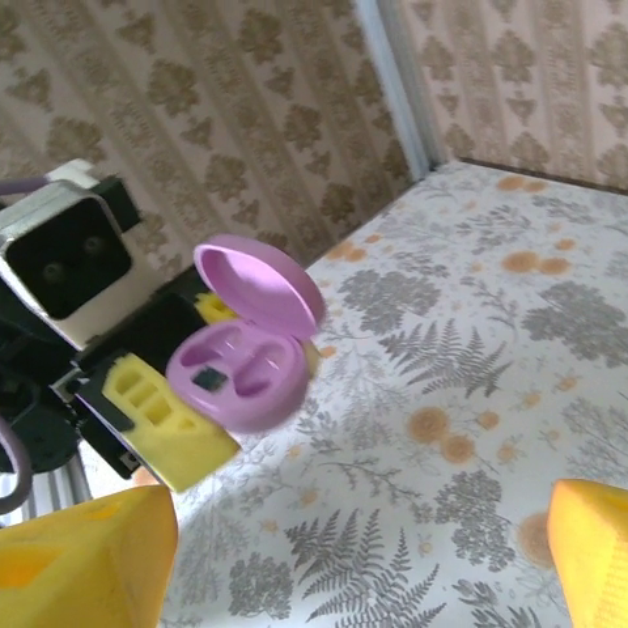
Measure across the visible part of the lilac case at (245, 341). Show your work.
True size: about 6.3 cm
Opposite edges: (225, 429), (268, 245)
Apparent size = sqrt((268 - 225)^2 + (429 - 245)^2) = 189 px
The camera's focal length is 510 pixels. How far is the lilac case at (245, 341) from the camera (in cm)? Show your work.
Distance from the camera = focal length * true size / apparent size = 510 * 6.3 / 189 = 17.0 cm
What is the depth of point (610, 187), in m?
0.65
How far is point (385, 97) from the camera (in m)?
0.84
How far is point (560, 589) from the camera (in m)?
0.35
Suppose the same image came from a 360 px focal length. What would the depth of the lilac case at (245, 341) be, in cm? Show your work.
Distance from the camera = focal length * true size / apparent size = 360 * 6.3 / 189 = 12.0 cm
